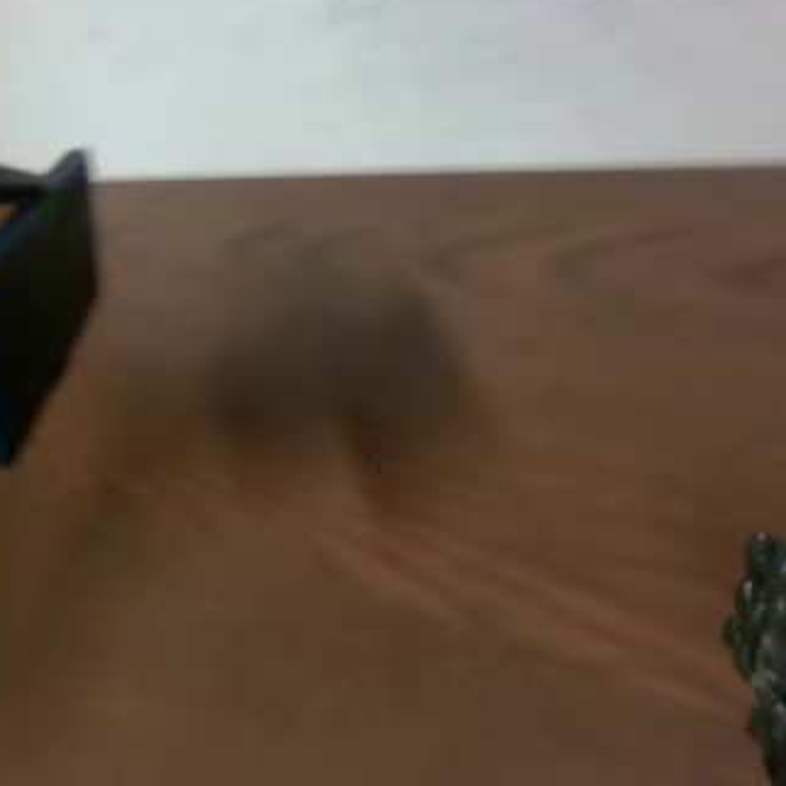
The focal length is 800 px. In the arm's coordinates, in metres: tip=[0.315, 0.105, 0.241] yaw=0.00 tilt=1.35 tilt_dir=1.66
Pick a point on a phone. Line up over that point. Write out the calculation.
Phone: pixel (25, 286)
Where the gripper would land: below the picture
Offset right in the picture ≈ -0.121 m
Offset up in the picture ≈ 0.177 m
Picture right, in the arm's axes = (cos(yaw), sin(yaw)) = (cos(0.00), sin(0.00)) = (1.000, 0.000)
Picture up, in the arm's axes = (-sin(yaw), cos(yaw)) = (0.000, 1.000)
Move = offset right · picture right + offset up · picture up = -0.121 · (1.000, 0.000) + 0.177 · (0.000, 1.000) = (-0.121, 0.177) m
New position = tip + move = (0.315, 0.105) + (-0.121, 0.177) = (0.194, 0.282) m
Distance to move = √((-0.121)² + 0.177²) = 0.214 m
Lined up already (within 0.02 m)? 0.214 ≥ 0.02, so no
